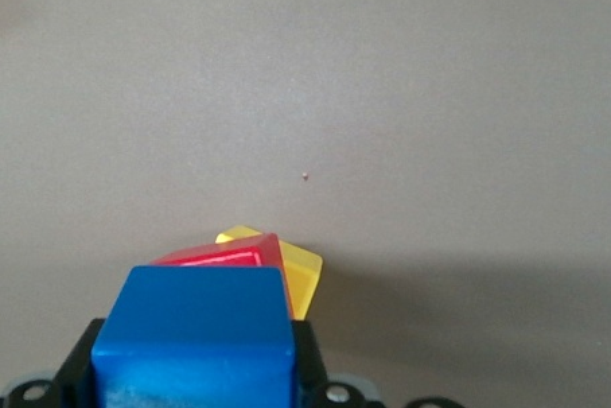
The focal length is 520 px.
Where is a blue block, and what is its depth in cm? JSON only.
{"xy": [195, 346], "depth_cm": 12.5}
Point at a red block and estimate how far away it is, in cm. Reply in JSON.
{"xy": [255, 251], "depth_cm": 19.9}
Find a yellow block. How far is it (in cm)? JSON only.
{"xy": [303, 265], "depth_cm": 25.6}
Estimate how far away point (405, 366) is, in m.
0.270
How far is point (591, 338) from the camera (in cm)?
25.4
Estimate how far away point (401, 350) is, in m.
0.271
